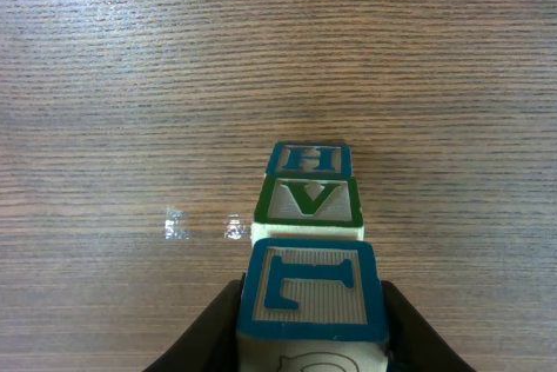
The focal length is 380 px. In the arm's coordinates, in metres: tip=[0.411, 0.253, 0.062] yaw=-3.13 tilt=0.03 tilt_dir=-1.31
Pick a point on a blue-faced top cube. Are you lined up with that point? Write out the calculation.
Blue-faced top cube: pixel (320, 159)
Where the gripper would land: (314, 175)
Offset right in the picture ≈ 0.002 m
Offset up in the picture ≈ 0.016 m
Picture right, in the arm's axes = (cos(yaw), sin(yaw)) = (cos(-3.13), sin(-3.13)) = (-1.000, -0.012)
Picture up, in the arm's axes = (-sin(yaw), cos(yaw)) = (0.012, -1.000)
Move = offset right * picture right + offset up * picture up = 0.002 * (-1.000, -0.012) + 0.016 * (0.012, -1.000) = (-0.002, -0.016) m
Goal = tip + move = (0.411, 0.253) + (-0.002, -0.016) = (0.409, 0.237) m
Length of the move = sqrt((-0.002)^2 + (-0.016)^2) = 0.016 m
Lined up (within 0.02 m)? 0.016 < 0.02, so yes
